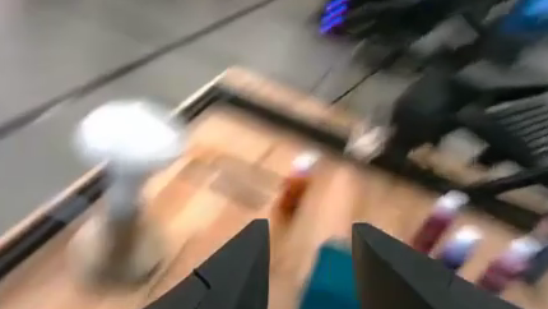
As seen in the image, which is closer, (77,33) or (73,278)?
(73,278)

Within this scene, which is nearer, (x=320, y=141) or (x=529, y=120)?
(x=320, y=141)

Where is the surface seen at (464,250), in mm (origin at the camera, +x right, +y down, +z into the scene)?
(236, 119, 506)

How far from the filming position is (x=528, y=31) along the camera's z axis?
104.9 centimetres

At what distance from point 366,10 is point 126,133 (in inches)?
9.86

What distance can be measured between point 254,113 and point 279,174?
18.3 cm

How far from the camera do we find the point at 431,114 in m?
0.683

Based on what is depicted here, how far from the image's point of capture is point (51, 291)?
40.4 cm

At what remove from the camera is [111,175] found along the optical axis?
0.368 metres

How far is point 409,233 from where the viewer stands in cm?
64.4

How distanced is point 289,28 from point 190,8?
1009mm

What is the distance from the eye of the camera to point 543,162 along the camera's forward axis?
0.857 metres

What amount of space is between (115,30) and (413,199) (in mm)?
2891

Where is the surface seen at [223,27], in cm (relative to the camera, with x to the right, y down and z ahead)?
(-45.3, -113.7, 373.7)

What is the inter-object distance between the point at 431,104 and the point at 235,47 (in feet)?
9.486

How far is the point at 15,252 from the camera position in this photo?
1.361ft

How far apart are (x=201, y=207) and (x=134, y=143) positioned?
0.734ft

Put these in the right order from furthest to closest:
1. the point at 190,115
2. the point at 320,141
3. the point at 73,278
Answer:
the point at 320,141
the point at 190,115
the point at 73,278

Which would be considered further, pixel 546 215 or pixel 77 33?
pixel 77 33

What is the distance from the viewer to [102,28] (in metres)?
3.002

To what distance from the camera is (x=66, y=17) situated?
2992 millimetres

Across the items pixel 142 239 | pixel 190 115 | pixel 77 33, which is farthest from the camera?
pixel 77 33

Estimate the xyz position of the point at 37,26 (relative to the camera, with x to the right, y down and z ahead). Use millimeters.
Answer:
(-1576, -853, 2752)
